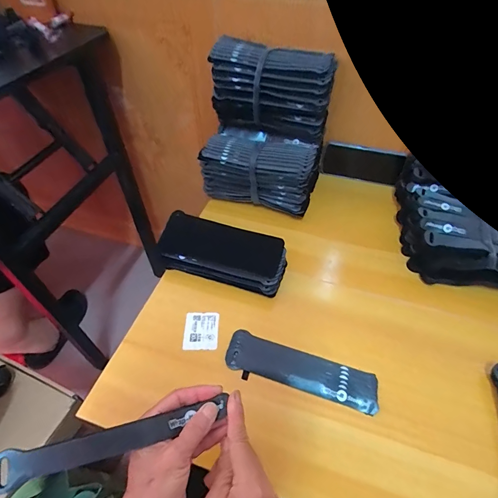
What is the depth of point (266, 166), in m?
0.566
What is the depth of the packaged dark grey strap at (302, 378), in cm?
42.8
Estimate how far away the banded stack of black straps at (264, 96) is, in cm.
56.9
